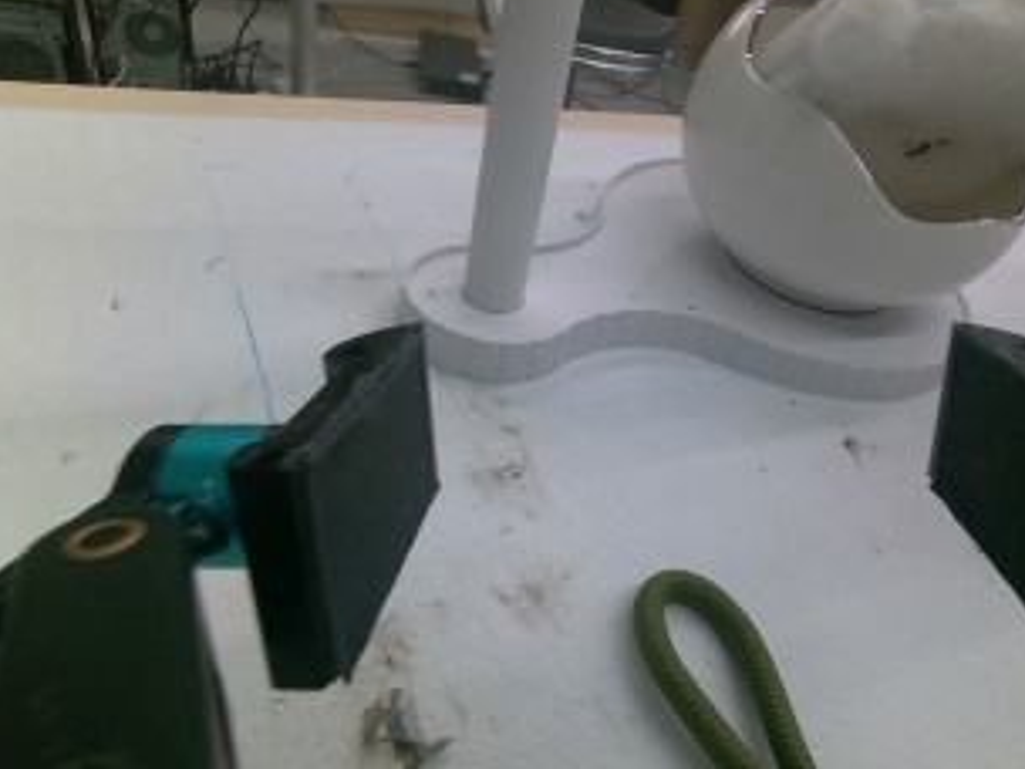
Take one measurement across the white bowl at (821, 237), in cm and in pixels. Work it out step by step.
Actual size ~ 12.4 cm
Opposite edges: (713, 51), (970, 279)
Size in the image = sqrt((970 - 713)**2 + (279 - 51)**2) = 344 px
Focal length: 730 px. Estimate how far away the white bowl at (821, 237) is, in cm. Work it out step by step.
Depth = focal length * actual size / size in the image = 730 * 12.4 / 344 = 26.3 cm
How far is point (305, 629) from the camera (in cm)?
7.1
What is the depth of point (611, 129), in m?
0.433
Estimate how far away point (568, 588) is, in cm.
17.7
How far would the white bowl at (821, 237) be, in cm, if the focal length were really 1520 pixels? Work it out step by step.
Depth = focal length * actual size / size in the image = 1520 * 12.4 / 344 = 54.8 cm
